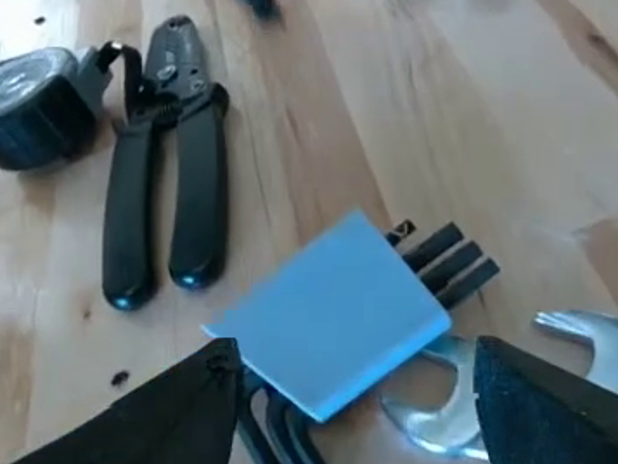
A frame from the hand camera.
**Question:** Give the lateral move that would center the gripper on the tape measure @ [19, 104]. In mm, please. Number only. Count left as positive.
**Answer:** 130

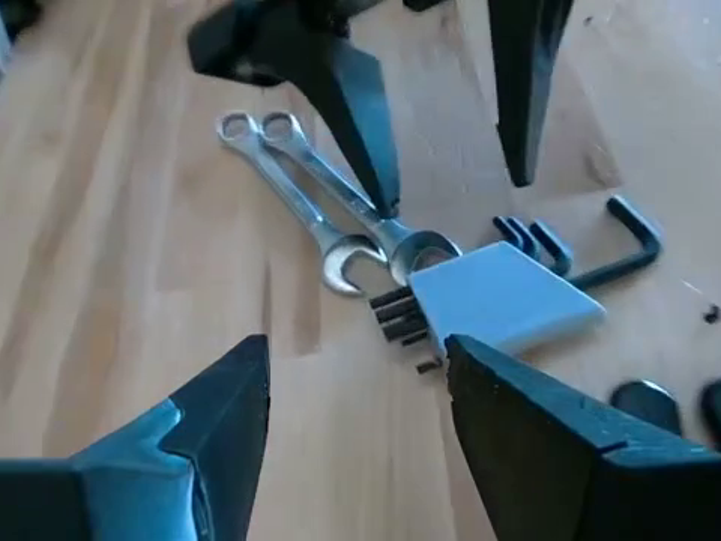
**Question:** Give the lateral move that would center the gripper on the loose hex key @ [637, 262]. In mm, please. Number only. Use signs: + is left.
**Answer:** -110

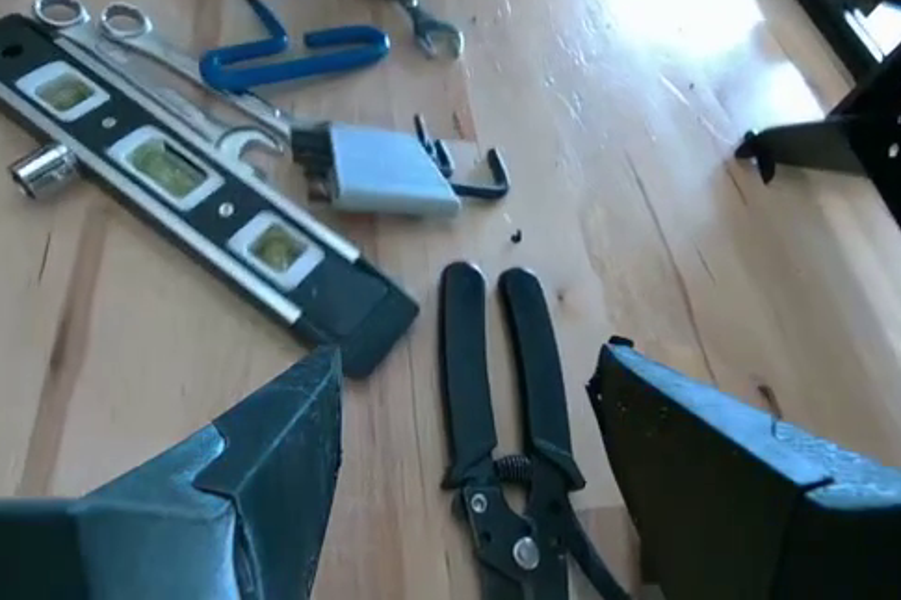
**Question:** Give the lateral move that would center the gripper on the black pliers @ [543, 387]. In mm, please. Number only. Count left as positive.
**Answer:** -37

